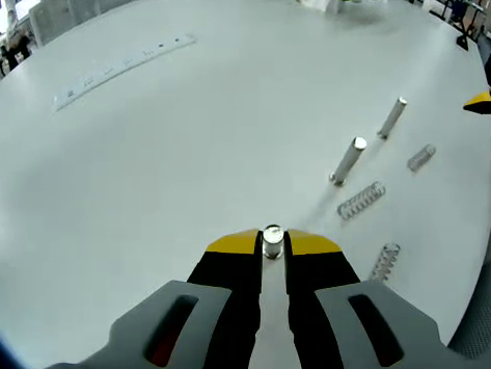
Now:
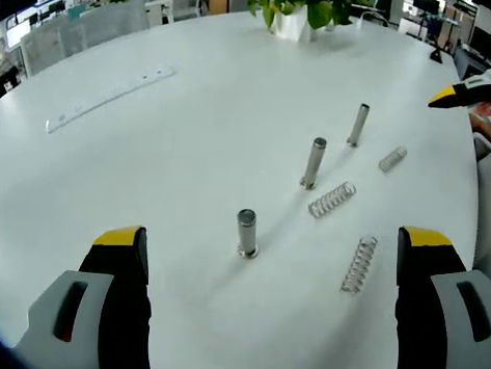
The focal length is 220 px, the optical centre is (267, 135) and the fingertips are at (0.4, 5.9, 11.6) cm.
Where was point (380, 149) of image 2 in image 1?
[409, 144]
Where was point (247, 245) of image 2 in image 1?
[272, 251]
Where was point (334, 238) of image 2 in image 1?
[360, 243]
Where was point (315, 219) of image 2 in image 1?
[342, 221]
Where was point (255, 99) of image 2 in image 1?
[282, 76]
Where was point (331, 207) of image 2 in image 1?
[360, 208]
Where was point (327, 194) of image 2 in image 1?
[357, 195]
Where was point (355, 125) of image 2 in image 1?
[388, 119]
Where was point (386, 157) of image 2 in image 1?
[415, 155]
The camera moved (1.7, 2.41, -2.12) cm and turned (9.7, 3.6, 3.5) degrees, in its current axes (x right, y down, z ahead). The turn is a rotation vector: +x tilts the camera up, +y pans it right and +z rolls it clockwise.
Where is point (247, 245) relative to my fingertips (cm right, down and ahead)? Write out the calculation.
Same point in image 1: (272, 251)
Lens distortion: significant, but it mostly cancels in the depth
With the camera's turn undone = (272, 251) rotated by (-9.7, -3.6, -3.5) degrees = (267, 304)
Shift in y = 304 - 245 = 59 px
Pixels from centre = 304 - 135 = 169 px
Depth = (focal length × move down - pixels from centre × move ahead) / shift = (220 × 2.41 - 169 × (-2.12)) / 59 = (530.2 - (-358.28)) / 59 = 888.48 / 59 = 15.1 cm
Right of the camera ≈ -1.5 cm
Down from the camera ≈ 8.3 cm
From the fingertips = (right, down, depth) - fingertips = (-1.5, 8.3, 15.1) - (0.4, 5.9, 11.6) = (-1.9, 2.4, 3.5) cm
If I closed now, would that point be between the fingertips? no
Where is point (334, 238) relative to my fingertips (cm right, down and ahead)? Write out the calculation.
Same point in image 1: (360, 243)
Lens distortion: too large to triangulate
Depth by eye ≈ 17.1 cm
Right of the camera ≈ 5.9 cm
Down from the camera ≈ 9.0 cm
From the fingertips = (right, down, depth) - fingertips = (5.9, 9.0, 17.1) - (0.4, 5.9, 11.6) = (5.5, 3.1, 5.5) cm
If I closed now, would that point be between the fingertips? no
